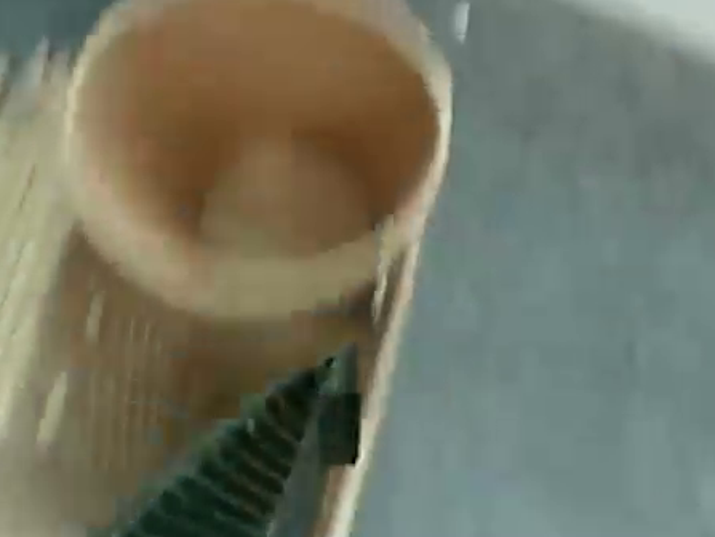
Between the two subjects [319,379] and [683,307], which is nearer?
[319,379]

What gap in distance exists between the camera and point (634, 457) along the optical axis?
323mm

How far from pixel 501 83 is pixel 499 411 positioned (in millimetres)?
178

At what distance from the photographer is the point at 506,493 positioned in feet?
1.027

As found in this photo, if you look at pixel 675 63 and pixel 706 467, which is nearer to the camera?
pixel 706 467

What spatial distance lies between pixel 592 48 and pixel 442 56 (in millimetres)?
87

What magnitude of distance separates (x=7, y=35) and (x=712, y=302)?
0.389 m

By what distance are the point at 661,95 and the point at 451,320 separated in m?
0.179

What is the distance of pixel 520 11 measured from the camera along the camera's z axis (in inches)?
16.16

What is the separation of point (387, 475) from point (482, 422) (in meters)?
0.047

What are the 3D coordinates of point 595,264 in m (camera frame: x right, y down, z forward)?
(0.116, -0.002, 0.351)

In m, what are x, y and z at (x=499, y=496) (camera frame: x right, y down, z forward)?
(0.060, 0.096, 0.313)

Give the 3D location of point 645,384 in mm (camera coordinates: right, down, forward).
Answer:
(132, 53, 333)

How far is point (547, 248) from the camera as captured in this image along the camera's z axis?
13.91 inches

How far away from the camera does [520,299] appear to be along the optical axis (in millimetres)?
343

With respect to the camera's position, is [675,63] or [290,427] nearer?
[290,427]

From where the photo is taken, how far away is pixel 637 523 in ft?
1.033

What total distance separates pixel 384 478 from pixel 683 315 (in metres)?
0.162

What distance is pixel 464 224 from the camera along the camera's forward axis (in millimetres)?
356

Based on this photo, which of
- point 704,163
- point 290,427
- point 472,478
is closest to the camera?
point 290,427

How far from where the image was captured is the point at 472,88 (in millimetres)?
390

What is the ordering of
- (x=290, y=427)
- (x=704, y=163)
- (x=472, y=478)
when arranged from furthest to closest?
(x=704, y=163) > (x=472, y=478) > (x=290, y=427)

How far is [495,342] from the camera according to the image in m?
0.335
